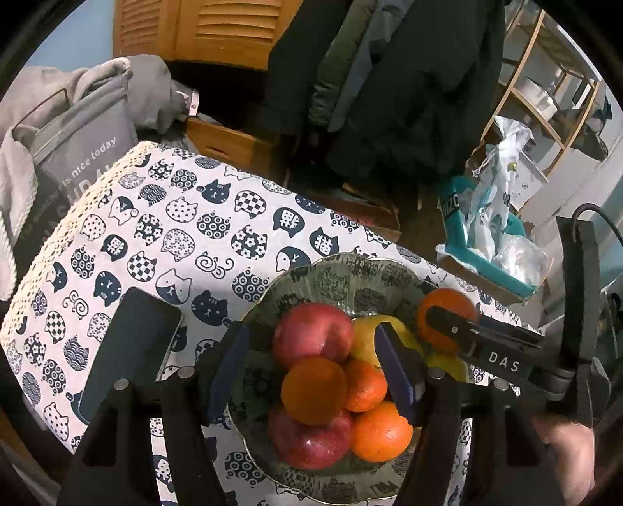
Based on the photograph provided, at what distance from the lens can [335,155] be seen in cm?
42.8

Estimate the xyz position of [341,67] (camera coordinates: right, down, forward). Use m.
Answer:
(0.056, -0.345, 0.316)

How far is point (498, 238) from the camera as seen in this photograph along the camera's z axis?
446 millimetres

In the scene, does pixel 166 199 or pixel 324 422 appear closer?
pixel 324 422

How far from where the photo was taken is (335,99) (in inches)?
14.63

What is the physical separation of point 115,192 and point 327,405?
35.0cm

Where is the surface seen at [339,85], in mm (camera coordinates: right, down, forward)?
(54, -323, 345)

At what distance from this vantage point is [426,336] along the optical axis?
0.185 m

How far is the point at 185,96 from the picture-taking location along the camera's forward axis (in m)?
0.490

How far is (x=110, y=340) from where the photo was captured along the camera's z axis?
16.8 centimetres

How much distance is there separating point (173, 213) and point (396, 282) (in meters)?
0.286

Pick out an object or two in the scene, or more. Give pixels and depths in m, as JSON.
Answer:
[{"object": "large orange", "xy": [446, 298], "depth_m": 0.186}, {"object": "cat-print tablecloth", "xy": [175, 218], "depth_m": 0.254}, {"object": "black phone", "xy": [132, 350], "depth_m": 0.174}, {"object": "green patterned bowl", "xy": [351, 263], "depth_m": 0.279}]

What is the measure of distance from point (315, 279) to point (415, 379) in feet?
0.644

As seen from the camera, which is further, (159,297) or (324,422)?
(159,297)

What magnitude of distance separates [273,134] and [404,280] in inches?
21.23

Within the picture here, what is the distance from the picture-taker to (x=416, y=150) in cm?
45.8

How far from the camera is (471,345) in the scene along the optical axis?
4.56 inches

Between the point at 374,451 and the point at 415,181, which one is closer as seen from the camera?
the point at 374,451
